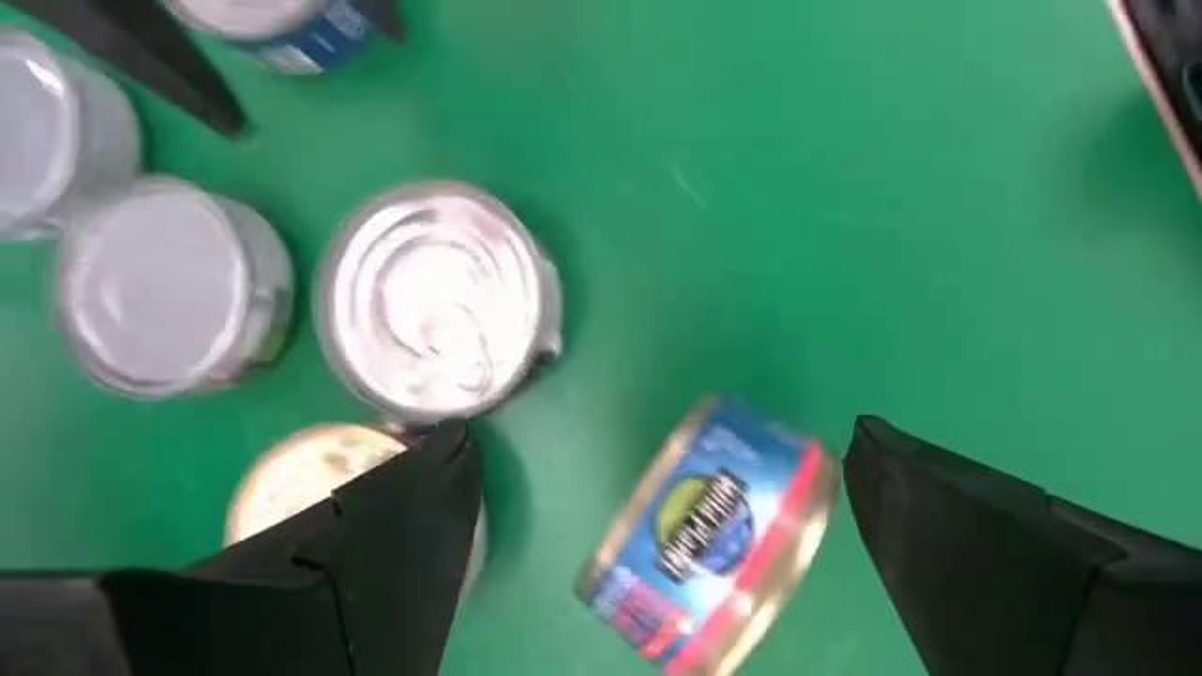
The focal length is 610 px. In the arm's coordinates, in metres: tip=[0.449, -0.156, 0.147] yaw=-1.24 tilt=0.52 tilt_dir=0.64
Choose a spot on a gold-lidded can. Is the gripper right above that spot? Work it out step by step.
Gold-lidded can: at (335, 451)
Where the gripper would land: (678, 445)
Error right in the picture ≈ -0.119 m
Error up in the picture ≈ -0.002 m
Picture right, in the arm's axes = (cos(yaw), sin(yaw)) = (cos(-1.24), sin(-1.24)) = (0.325, -0.946)
Picture up, in the arm's axes = (-sin(yaw), cos(yaw)) = (0.946, 0.325)
Move = error right × picture right + error up × picture up = -0.119 × (0.325, -0.946) + (-0.002) × (0.946, 0.325) = (-0.041, 0.112) m
New position = tip + move = (0.449, -0.156) + (-0.041, 0.112) = (0.408, -0.044) m
Distance to move = √((-0.041)² + 0.112²) = 0.119 m
Lined up (within 0.02 m)? 0.119 ≥ 0.02, so no
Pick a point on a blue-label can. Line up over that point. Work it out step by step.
Blue-label can: at (303, 36)
Where the gripper would land: (678, 445)
Error right in the picture ≈ -0.141 m
Error up in the picture ≈ 0.153 m
Picture right, in the arm's axes = (cos(yaw), sin(yaw)) = (cos(-1.24), sin(-1.24)) = (0.325, -0.946)
Picture up, in the arm's axes = (-sin(yaw), cos(yaw)) = (0.946, 0.325)
Move = error right × picture right + error up × picture up = -0.141 × (0.325, -0.946) + 0.153 × (0.946, 0.325) = (0.099, 0.183) m
New position = tip + move = (0.449, -0.156) + (0.099, 0.183) = (0.548, 0.027) m
Distance to move = √(0.099² + 0.183²) = 0.208 m
Lined up before moving (within 0.02 m)? 0.208 ≥ 0.02, so no
